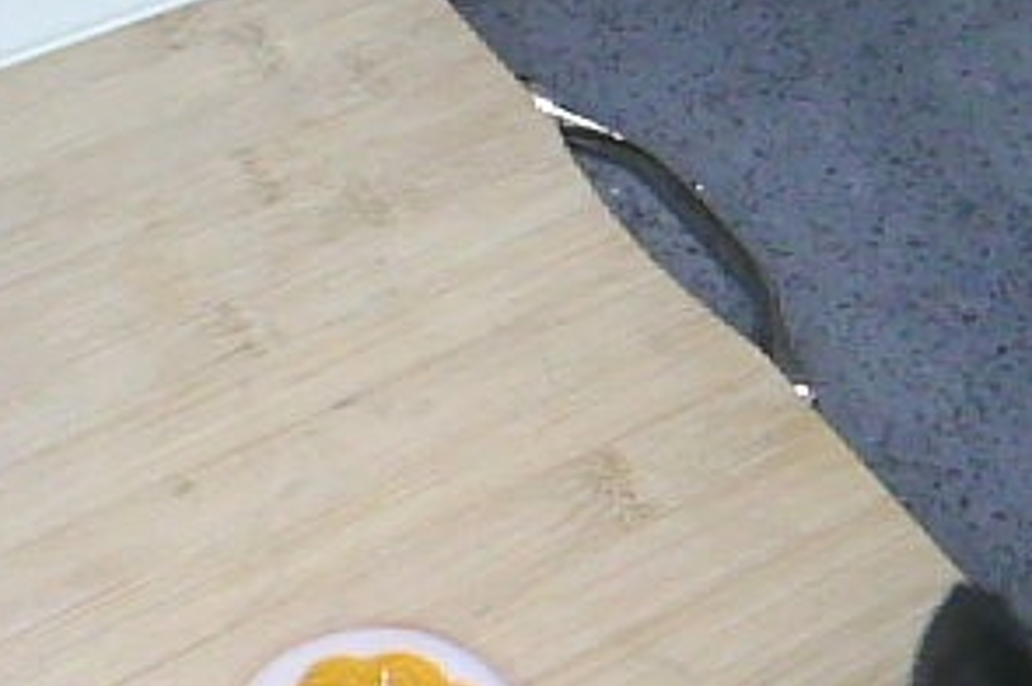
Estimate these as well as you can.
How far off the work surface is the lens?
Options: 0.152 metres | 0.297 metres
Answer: 0.297 metres
